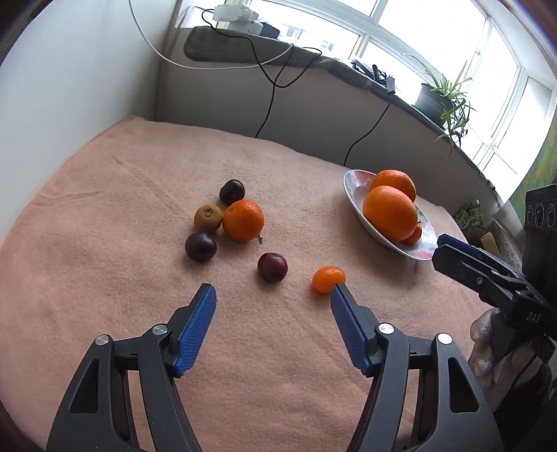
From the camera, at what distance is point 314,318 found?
0.159 metres

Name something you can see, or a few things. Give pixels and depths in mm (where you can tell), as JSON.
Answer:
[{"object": "brown fruit", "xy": [207, 218], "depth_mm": 177}, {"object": "potted plant", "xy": [442, 94]}, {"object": "peach cloth", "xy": [104, 215], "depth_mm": 156}, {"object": "small mandarin", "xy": [328, 279], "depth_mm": 169}, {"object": "white flowered plate", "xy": [351, 188]}]

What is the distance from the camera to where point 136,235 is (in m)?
0.158

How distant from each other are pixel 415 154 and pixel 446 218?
0.218m

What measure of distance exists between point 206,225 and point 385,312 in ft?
0.617

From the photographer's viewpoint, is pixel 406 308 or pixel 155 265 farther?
pixel 406 308

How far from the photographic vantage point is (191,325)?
0.078m

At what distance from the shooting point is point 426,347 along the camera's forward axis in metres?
0.063

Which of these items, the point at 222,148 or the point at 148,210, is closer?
the point at 148,210

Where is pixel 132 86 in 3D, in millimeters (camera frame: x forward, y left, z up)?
(263, 263, 269)

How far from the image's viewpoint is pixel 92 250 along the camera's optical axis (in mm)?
130

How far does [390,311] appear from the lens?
183 millimetres

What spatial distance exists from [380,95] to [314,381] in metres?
0.567

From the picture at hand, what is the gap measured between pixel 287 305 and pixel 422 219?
0.949ft

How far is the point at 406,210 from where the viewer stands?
0.219m

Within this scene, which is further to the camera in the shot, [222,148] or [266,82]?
[266,82]

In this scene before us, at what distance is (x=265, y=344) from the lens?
134mm

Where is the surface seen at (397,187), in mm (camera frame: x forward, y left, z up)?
(255, -170, 60)
